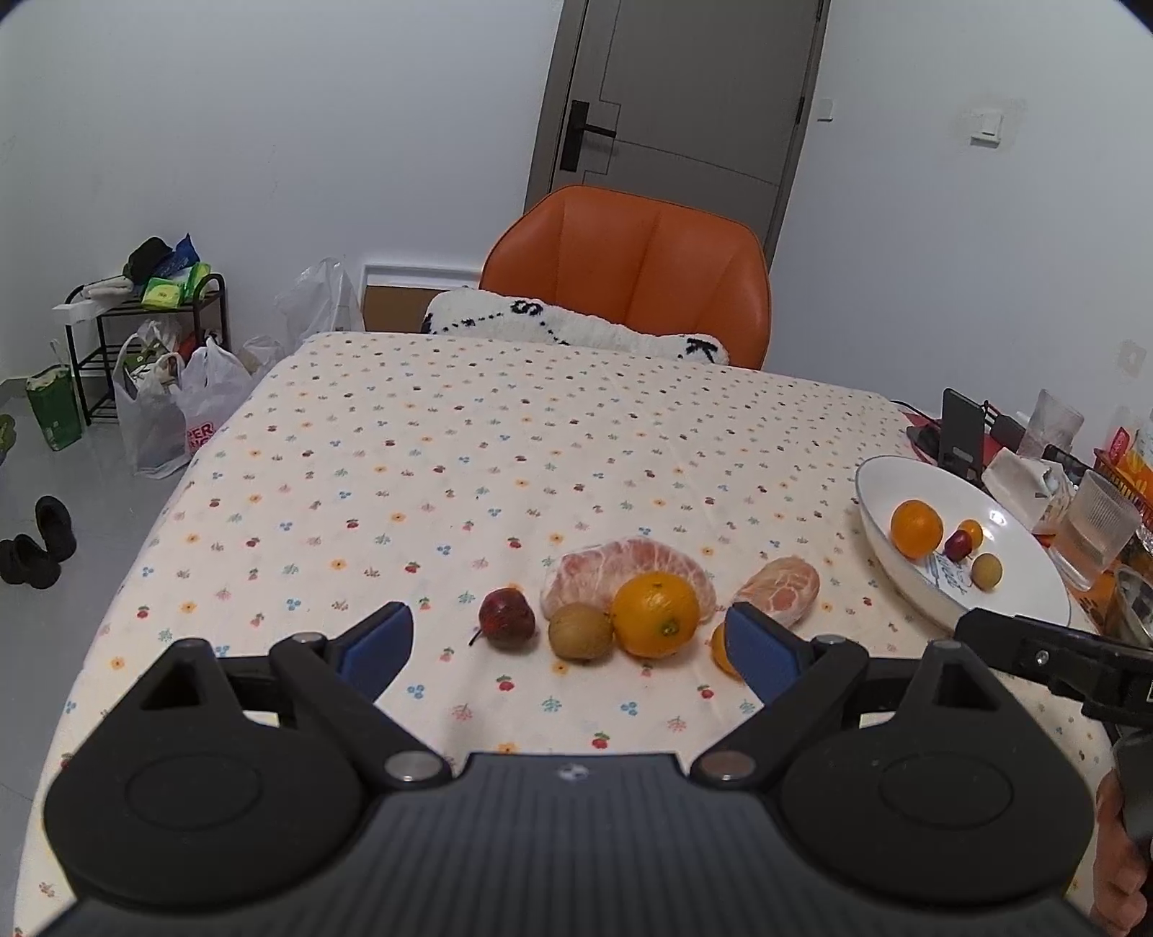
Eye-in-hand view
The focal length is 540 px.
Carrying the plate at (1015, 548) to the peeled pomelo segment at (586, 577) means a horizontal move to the left in the frame.
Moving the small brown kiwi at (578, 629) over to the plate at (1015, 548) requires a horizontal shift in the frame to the right.
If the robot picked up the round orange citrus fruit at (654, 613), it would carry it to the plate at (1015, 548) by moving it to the right in the frame.
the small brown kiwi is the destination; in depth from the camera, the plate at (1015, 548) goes closer
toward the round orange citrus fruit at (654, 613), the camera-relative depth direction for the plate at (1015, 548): closer
